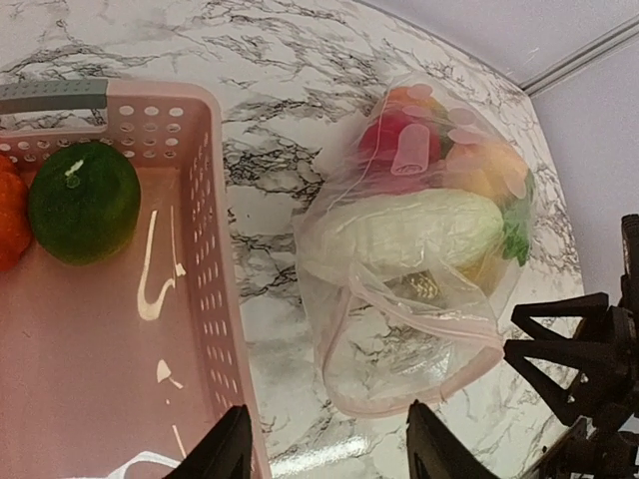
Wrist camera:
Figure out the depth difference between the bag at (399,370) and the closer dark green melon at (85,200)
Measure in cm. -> The extra depth of the bag at (399,370) over the dark green melon at (85,200) is 13.7cm.
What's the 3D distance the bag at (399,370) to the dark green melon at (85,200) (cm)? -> Measured point to point, the bag at (399,370) and the dark green melon at (85,200) are 27.6cm apart.
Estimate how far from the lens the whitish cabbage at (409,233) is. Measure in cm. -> The distance from the camera to the whitish cabbage at (409,233) is 18.6cm.
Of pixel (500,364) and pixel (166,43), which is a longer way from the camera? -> Comparing pixel (166,43) and pixel (500,364), the more distant object is pixel (500,364).
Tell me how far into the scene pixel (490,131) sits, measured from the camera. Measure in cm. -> From the lens, pixel (490,131) is about 24.5cm away.
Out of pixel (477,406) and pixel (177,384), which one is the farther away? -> Comparing pixel (177,384) and pixel (477,406), the more distant object is pixel (477,406).
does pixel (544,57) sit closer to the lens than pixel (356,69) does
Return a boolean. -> false
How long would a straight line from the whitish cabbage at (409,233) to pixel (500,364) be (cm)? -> As the crow flies, the whitish cabbage at (409,233) to pixel (500,364) is 28.7cm.
